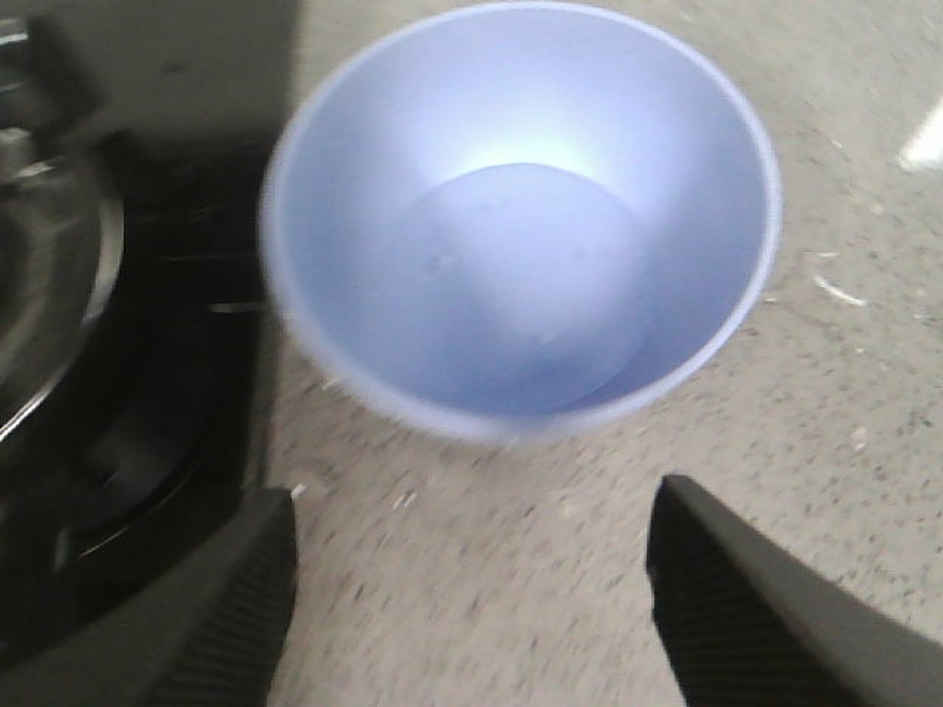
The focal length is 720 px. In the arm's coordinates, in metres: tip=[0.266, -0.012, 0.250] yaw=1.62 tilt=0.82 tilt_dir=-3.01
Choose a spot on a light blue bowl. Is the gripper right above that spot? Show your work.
Light blue bowl: at (516, 221)
Going straight down, the gripper lands at: (517, 613)
Offset right in the image ≈ 0.008 m
Offset up in the image ≈ 0.144 m
Image right, in the arm's axes = (cos(yaw), sin(yaw)) = (cos(1.62), sin(1.62)) = (-0.049, 0.999)
Image up, in the arm's axes = (-sin(yaw), cos(yaw)) = (-0.999, -0.049)
Move = offset right × image right + offset up × image up = 0.008 × (-0.049, 0.999) + 0.144 × (-0.999, -0.049) = (-0.144, 0.001) m
Goal = tip + move = (0.266, -0.012) + (-0.144, 0.001) = (0.122, -0.011) m
Length of the move = √((-0.144)² + 0.001²) = 0.144 m
Lined up (within 0.02 m)? 0.144 ≥ 0.02, so no
